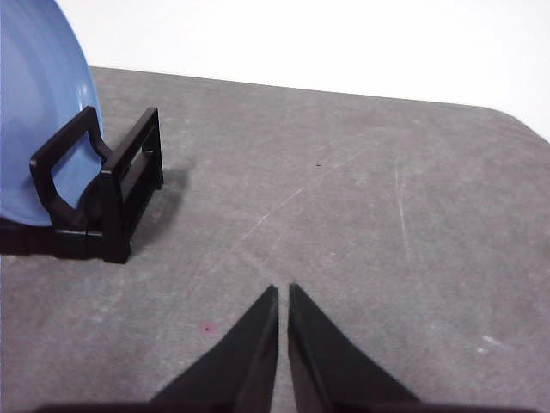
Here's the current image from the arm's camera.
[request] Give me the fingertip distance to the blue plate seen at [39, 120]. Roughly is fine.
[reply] 12 in.
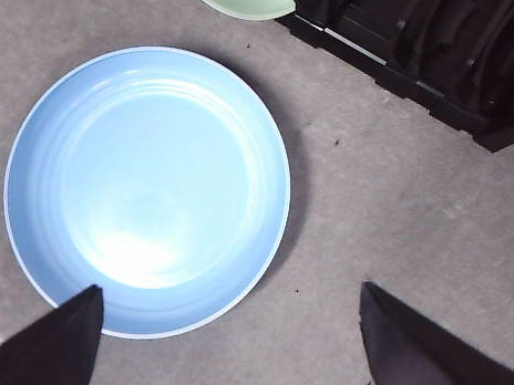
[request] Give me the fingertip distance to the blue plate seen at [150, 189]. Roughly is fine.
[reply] 10 in.
